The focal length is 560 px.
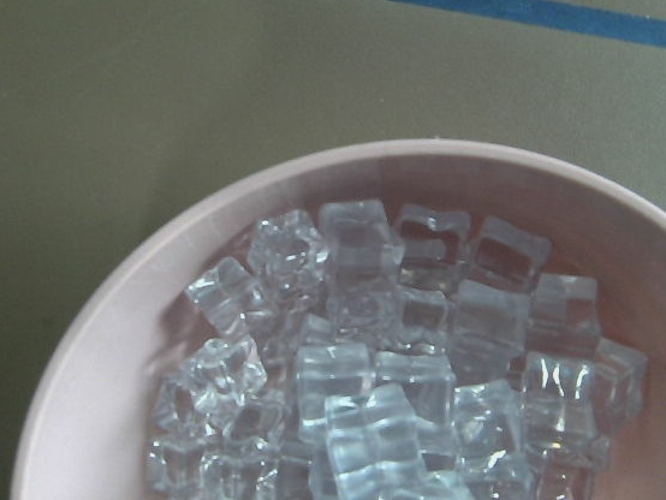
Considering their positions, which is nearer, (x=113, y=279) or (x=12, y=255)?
(x=113, y=279)

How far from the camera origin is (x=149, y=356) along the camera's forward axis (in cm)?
17.5

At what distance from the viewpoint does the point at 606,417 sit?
0.606ft

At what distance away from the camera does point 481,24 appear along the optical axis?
0.708 ft

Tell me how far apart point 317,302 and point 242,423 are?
0.048 m

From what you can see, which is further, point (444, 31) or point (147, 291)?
point (444, 31)

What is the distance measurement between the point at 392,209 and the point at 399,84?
0.231 feet

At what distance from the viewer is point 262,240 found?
16.6 cm

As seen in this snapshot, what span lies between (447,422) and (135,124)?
16.4cm

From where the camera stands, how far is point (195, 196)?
22.7cm

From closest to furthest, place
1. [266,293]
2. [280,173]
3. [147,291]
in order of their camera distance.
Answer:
[280,173] < [147,291] < [266,293]

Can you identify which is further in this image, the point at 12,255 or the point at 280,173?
the point at 12,255

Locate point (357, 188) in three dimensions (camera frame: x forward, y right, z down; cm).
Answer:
(15.6, 0.7, -1.7)

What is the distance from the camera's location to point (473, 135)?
221mm

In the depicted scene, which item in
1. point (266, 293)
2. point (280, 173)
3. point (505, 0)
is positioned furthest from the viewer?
point (505, 0)

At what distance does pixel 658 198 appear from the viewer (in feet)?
0.727

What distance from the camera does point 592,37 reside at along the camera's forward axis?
215 mm

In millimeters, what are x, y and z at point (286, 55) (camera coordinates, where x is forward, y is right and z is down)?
(219, -18, -77)

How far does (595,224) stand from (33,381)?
0.225m

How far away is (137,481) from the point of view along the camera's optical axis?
0.185m

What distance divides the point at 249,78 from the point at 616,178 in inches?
6.00

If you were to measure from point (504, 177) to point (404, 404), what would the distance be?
8.1 centimetres

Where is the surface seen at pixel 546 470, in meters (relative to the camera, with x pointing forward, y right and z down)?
(0.185, 0.071, 0.074)
